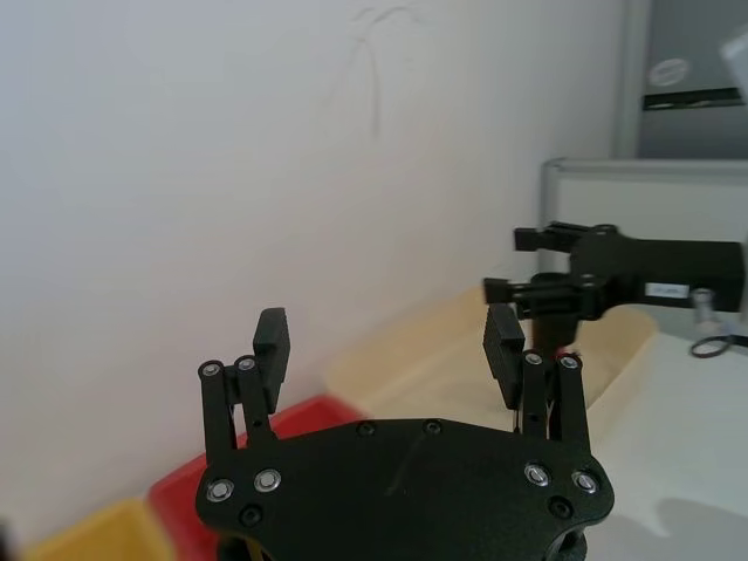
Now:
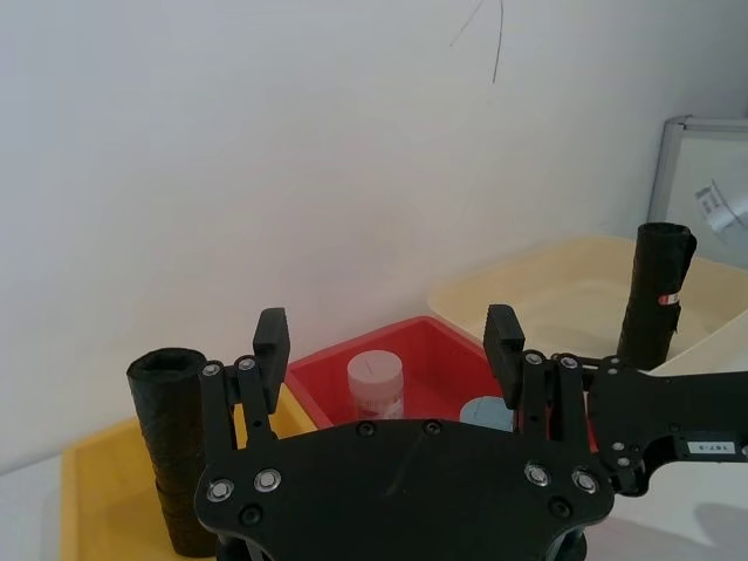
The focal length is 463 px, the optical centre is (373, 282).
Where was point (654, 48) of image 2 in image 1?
[527, 100]
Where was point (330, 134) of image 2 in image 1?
[196, 200]
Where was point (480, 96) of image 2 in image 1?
[364, 151]
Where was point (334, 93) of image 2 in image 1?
[196, 155]
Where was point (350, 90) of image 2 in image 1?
[216, 151]
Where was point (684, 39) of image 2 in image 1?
[551, 91]
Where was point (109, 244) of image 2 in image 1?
out of view
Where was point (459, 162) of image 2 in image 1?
[348, 218]
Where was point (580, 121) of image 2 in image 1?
[467, 170]
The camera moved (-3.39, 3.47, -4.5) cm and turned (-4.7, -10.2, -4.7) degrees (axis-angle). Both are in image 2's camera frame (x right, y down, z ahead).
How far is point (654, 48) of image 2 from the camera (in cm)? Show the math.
Same point in image 1: (527, 100)
Lens distortion: small
Without the rotation = (527, 100) rotated by (4.7, 10.2, 4.7) degrees = (652, 55)
Parallax in y = 55 - 48 = 7 px, too small to triangulate
Depth: about 72.8 cm
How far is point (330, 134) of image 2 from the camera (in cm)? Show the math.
Same point in image 1: (196, 200)
Lens distortion: small
Without the rotation = (196, 200) rotated by (4.7, 10.2, 4.7) degrees = (291, 155)
Parallax in x = 291 - 330 = -39 px
Pixels from centre = 291 - 373 = -82 px
Depth = (focal length * move right - pixels from centre * move ahead) / parallax = (463 * (-3.39) - (-82) * (-4.5)) / (-39) = (-1569.57 - 369) / (-39) = -1938.57 / (-39) = 49.7 cm
